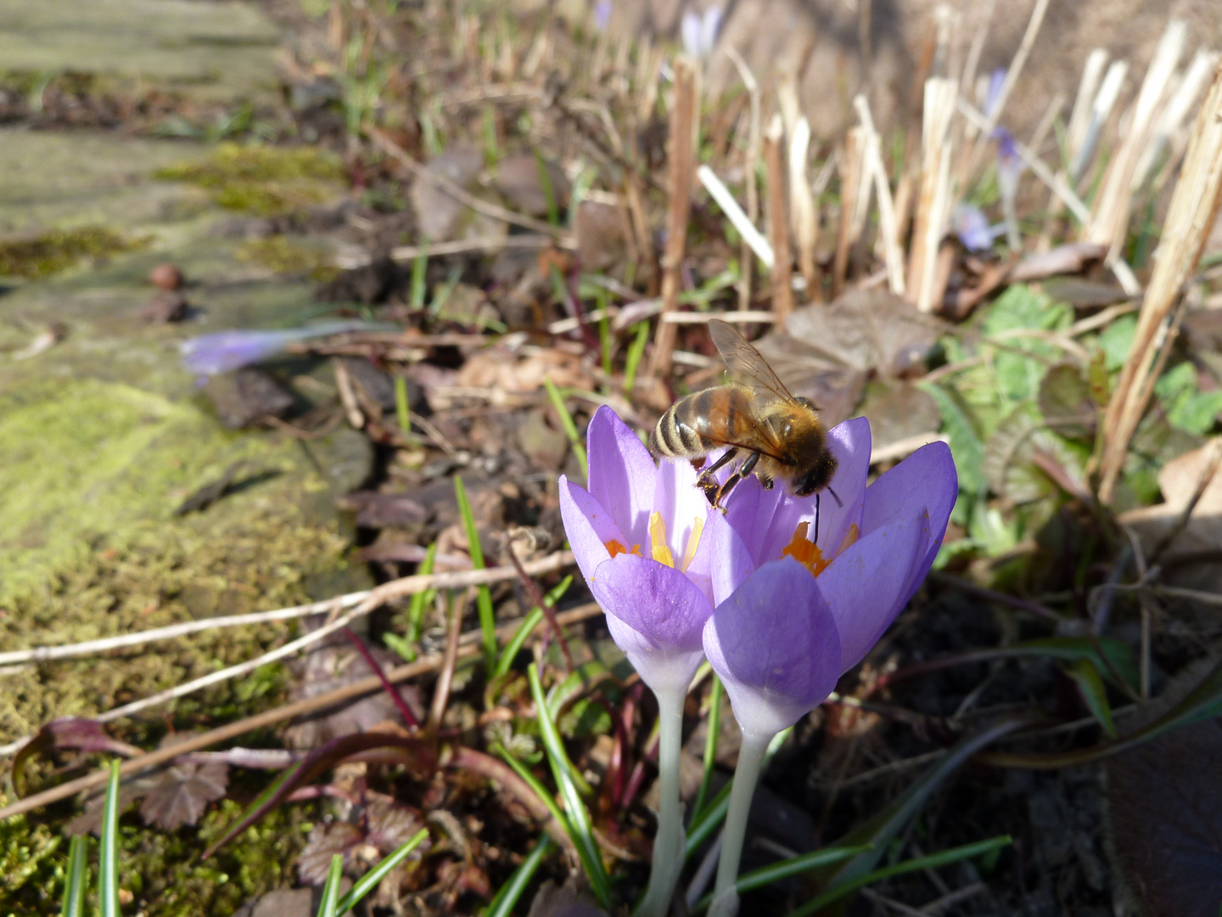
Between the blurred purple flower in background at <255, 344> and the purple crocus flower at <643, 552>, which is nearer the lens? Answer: The purple crocus flower.
